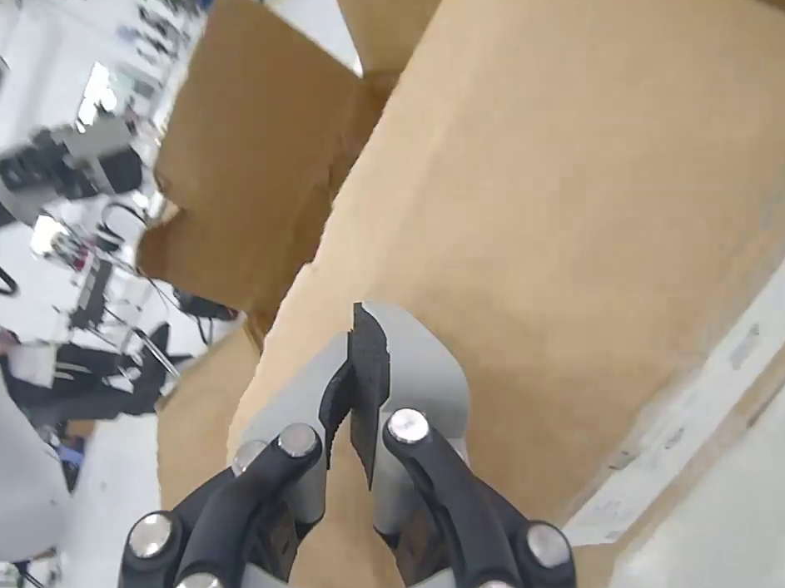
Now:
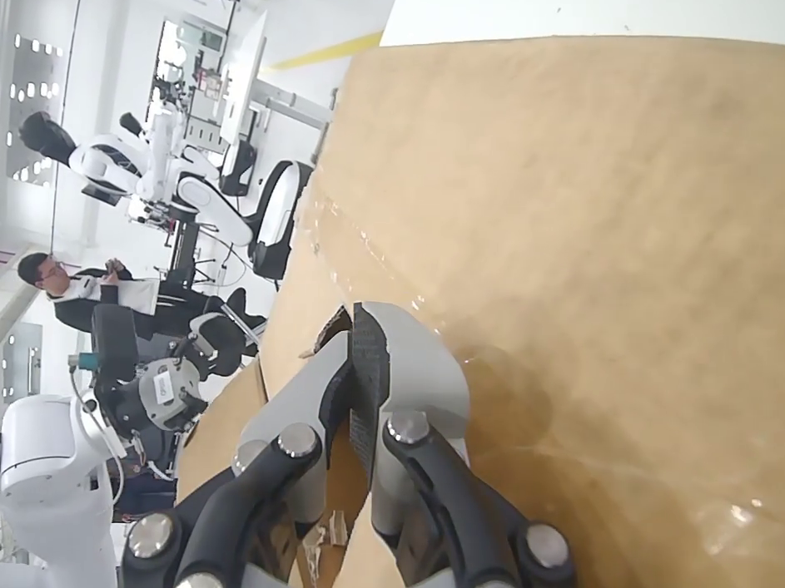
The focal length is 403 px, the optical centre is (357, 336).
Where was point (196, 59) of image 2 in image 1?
[126, 104]
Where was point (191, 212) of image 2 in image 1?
[116, 243]
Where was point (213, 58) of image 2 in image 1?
[144, 105]
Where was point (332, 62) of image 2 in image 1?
hidden
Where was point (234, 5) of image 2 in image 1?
[172, 61]
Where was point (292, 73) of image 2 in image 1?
hidden
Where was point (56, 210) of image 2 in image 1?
out of view
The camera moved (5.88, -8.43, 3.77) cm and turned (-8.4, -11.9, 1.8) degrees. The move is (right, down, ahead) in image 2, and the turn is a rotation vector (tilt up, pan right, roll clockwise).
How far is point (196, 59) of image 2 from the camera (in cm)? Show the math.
In image 1: (126, 104)
Lens distortion: too large to triangulate
Depth by eye ~ 545.8 cm
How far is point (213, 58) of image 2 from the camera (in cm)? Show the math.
In image 1: (144, 105)
Lens distortion: too large to triangulate
Depth by eye ~ 547.5 cm
